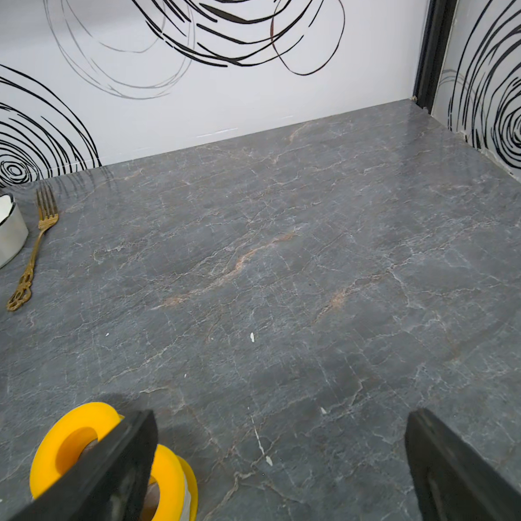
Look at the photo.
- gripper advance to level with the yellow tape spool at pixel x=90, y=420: 3in
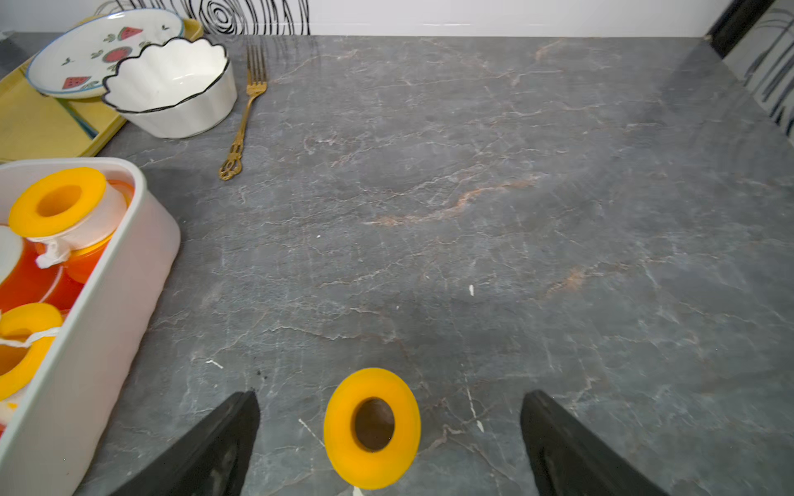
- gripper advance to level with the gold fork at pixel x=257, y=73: 15in
